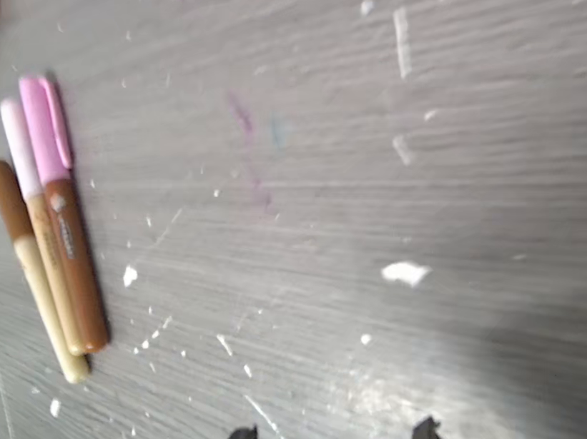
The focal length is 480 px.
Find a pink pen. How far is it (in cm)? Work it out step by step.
Pixel: (44, 115)
Edge pixels: (34, 75), (97, 350)
Apparent size = √((97 - 34)² + (350 - 75)²) = 282 px
Physical size ≈ 13.6 cm
Depth = focal length · physical size / apparent size = 480 · 13.6 / 282 = 23.1 cm
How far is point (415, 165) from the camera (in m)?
0.125
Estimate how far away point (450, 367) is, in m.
0.119
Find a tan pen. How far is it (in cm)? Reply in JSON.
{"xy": [1, 175], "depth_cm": 27.7}
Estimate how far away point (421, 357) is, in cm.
12.4
